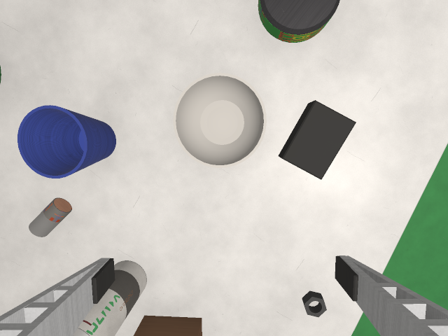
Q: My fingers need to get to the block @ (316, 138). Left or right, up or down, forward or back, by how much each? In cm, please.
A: Looks like 10.2 cm to the right, 6.2 cm up and 17.2 cm forward.
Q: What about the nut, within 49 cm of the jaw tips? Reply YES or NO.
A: YES
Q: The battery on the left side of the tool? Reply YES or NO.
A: YES
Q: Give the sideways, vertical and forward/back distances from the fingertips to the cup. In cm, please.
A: 19.3 cm to the left, 5.9 cm up and 20.0 cm forward, gripper frame.
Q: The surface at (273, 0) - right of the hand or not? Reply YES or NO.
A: YES
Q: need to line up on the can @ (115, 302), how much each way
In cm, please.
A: 11.7 cm to the left and 11.3 cm down, then it's aligned.
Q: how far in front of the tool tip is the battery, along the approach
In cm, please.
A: It's 20.8 cm.
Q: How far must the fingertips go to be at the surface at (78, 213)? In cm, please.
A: My estimate: 30.8 cm.
